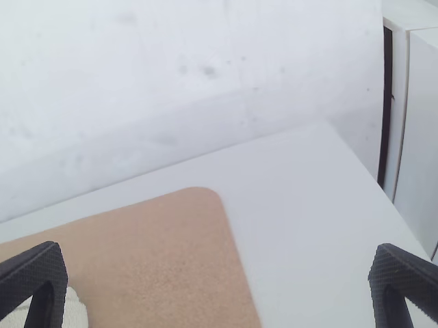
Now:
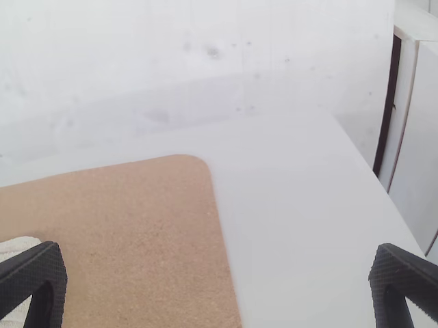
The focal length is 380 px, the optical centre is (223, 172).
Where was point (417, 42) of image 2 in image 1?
[408, 32]
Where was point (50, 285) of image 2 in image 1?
on the gripper
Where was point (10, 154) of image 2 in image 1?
[24, 193]
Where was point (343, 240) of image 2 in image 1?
[353, 254]
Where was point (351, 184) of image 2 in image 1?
[356, 197]
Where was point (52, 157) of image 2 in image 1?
[69, 201]
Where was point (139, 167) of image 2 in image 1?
[155, 204]
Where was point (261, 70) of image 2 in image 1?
[258, 82]
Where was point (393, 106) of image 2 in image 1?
[392, 97]
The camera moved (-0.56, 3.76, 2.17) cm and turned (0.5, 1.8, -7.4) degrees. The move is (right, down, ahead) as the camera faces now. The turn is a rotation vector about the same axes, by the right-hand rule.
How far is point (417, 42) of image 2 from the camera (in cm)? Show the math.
In image 1: (408, 32)
Lens distortion: too large to triangulate
Depth by eye ≈ 68.9 cm
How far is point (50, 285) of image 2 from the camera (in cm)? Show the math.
In image 1: it moves with the camera, so can't triangulate
Depth by eye ≈ 8.8 cm
